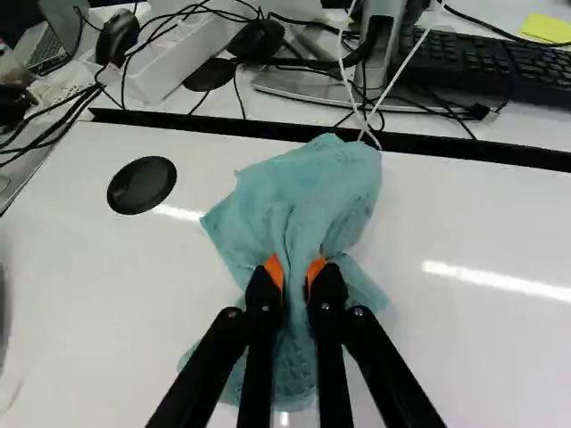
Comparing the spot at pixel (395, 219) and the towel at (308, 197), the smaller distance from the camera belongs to the towel at (308, 197).
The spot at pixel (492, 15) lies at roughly 362 millimeters from the camera.
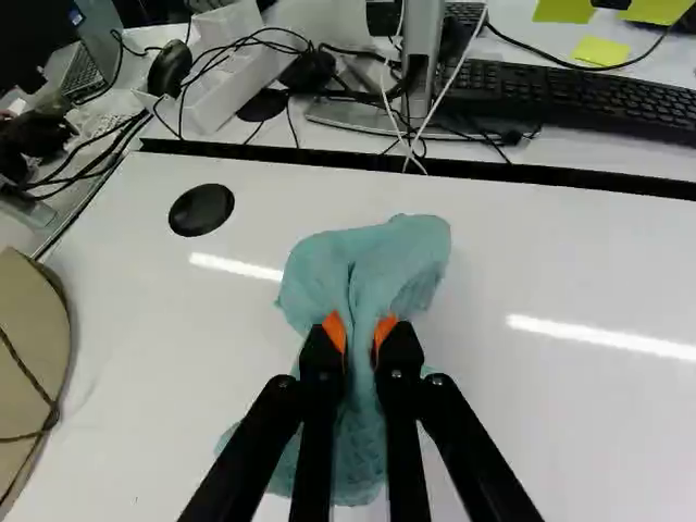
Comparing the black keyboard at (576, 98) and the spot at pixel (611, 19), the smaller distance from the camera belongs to the black keyboard at (576, 98).
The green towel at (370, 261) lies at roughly 152 millimeters from the camera.
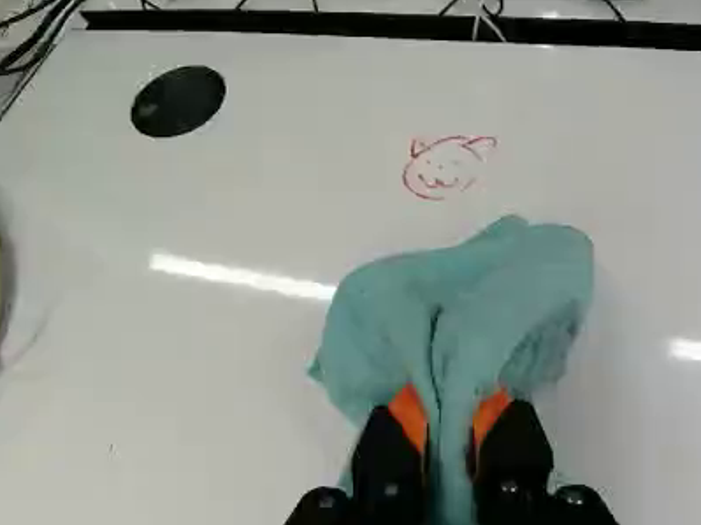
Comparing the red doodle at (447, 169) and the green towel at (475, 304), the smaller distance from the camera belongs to the green towel.
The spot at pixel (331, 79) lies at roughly 420 millimeters from the camera.
